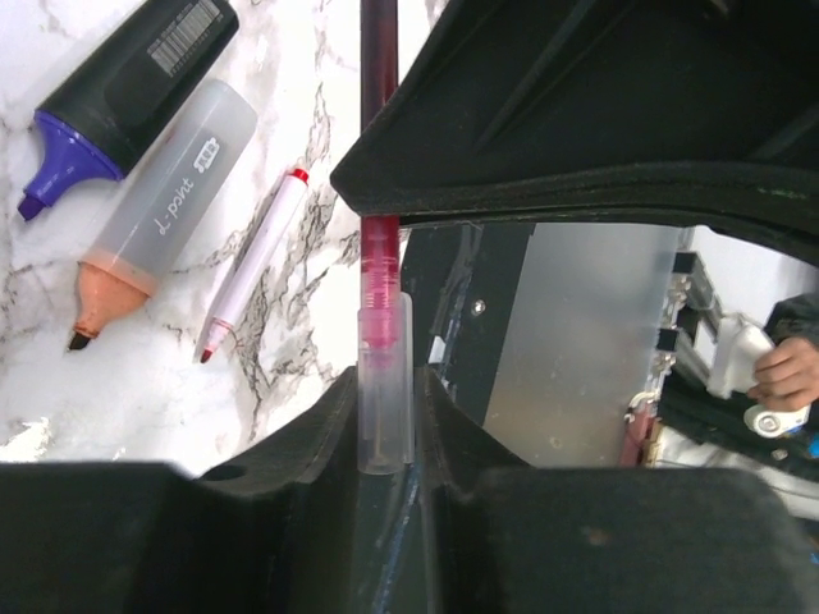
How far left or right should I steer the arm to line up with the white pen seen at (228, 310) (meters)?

0.065 m to the left

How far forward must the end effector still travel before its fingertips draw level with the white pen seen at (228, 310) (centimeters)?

Approximately 4.4 cm

